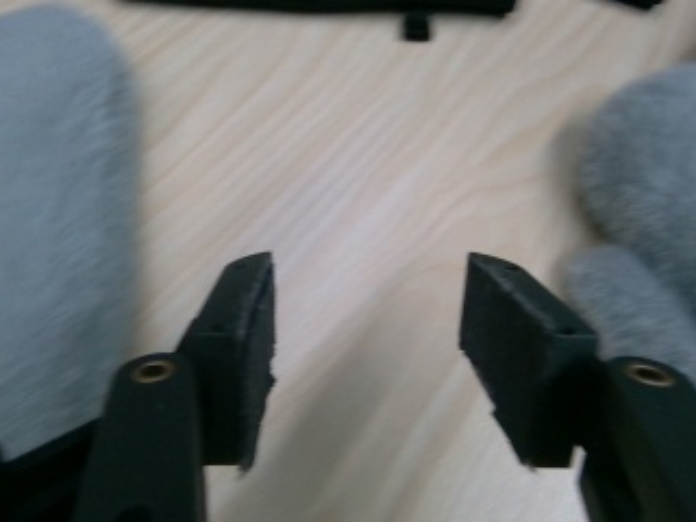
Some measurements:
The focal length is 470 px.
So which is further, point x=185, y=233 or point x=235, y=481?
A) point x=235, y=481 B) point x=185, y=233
B
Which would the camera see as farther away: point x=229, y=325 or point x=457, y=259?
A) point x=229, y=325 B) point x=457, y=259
B
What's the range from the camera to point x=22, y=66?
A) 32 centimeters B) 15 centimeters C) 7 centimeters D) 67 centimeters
B
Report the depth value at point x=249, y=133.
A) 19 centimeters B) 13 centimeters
A
